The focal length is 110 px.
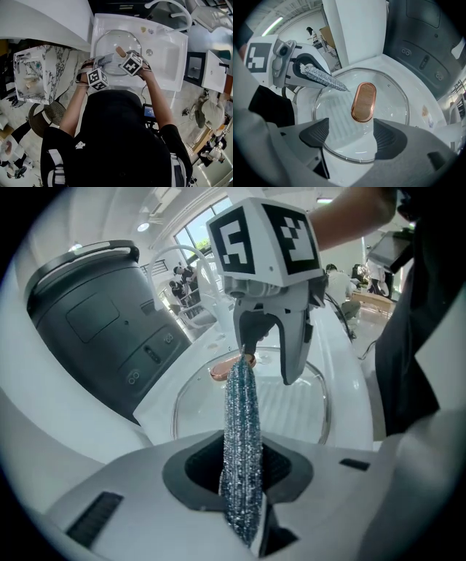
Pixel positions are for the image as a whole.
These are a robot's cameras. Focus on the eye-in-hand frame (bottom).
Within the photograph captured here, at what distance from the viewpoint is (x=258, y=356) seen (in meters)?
0.314

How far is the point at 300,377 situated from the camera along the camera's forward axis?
0.214m

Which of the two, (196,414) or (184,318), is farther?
(184,318)

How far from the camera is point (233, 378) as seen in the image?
0.267ft

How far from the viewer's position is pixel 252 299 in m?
0.121

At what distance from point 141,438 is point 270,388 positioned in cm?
33.7

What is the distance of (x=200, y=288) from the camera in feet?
2.521

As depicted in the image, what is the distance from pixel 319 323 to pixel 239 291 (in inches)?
15.18

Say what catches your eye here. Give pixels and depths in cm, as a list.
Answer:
- glittery scrub cloth (242,429): 6.5 cm

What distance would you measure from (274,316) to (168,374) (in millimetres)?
331

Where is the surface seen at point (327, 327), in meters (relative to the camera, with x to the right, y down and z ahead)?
(0.313, -0.155, 0.288)

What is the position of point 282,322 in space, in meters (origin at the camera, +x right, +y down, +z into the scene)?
(0.050, -0.054, 0.103)

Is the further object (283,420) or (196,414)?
(196,414)

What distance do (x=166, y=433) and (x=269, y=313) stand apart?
0.270 m

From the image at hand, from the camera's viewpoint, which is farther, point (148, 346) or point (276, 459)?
point (148, 346)

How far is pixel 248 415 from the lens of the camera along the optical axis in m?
0.070

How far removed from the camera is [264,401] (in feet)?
0.707

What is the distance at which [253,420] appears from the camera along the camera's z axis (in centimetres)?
6.9
